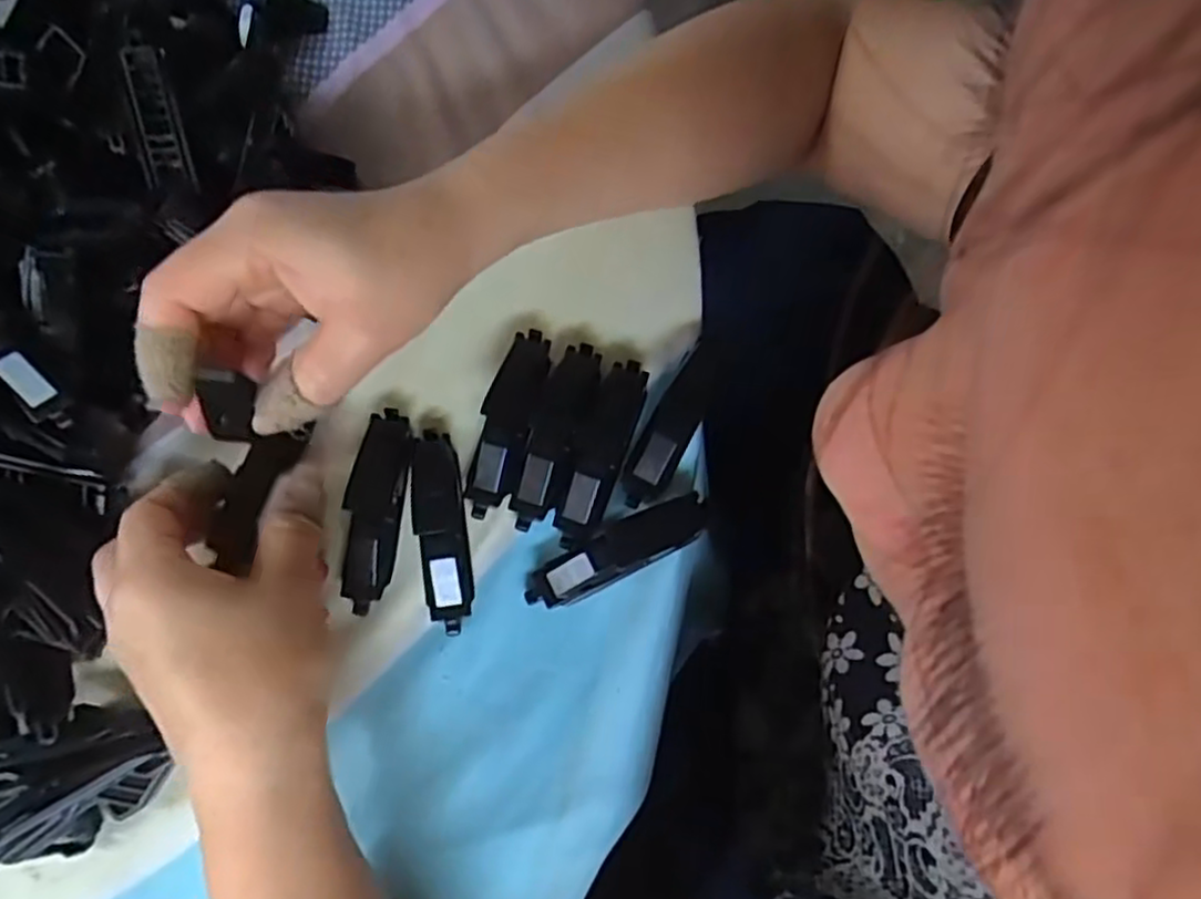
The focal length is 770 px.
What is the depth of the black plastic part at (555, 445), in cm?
31.9
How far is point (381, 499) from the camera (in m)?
0.305
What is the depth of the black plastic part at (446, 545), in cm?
30.9
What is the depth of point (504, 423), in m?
0.315
